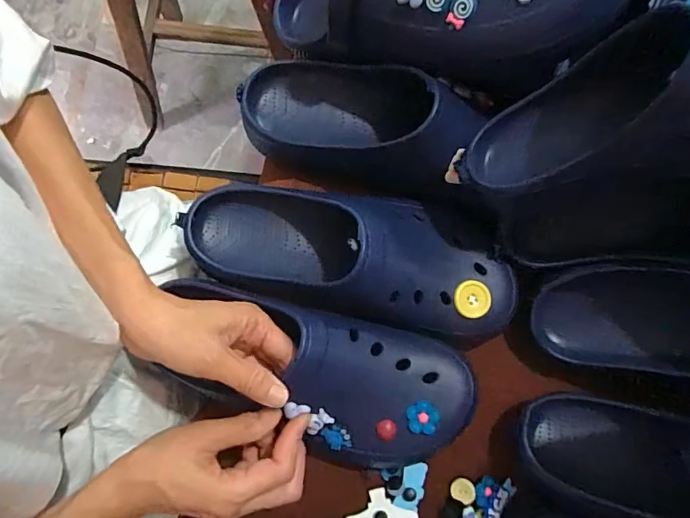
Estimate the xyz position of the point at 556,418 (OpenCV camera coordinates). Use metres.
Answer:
(0.176, 0.132, 0.403)

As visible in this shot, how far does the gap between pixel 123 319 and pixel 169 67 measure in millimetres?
1027

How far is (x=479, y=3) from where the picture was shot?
1.116 ft

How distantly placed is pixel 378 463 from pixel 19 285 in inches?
11.02

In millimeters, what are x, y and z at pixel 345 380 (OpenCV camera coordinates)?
(1, 91, 364)

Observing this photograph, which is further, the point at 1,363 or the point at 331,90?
the point at 331,90

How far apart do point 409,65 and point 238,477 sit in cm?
33.2

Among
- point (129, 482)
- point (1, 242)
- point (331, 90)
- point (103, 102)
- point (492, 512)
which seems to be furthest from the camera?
point (103, 102)

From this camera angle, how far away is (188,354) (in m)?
0.314

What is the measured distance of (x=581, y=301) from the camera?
422mm

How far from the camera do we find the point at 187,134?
1.195 meters

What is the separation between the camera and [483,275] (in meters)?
0.393

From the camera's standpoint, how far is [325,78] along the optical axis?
0.450m

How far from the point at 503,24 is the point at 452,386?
0.874 ft

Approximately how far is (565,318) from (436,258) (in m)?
0.138

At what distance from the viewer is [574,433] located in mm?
400

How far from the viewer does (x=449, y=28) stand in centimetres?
35.6

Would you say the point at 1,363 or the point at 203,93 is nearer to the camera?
the point at 1,363

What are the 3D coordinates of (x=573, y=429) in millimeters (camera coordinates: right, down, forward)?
(189, 140, 401)

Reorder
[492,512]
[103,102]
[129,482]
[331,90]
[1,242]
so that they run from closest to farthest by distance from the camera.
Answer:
[1,242] → [129,482] → [492,512] → [331,90] → [103,102]

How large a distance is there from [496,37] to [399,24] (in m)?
0.073

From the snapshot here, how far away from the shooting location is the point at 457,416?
14.81 inches

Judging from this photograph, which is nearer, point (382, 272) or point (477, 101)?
point (382, 272)
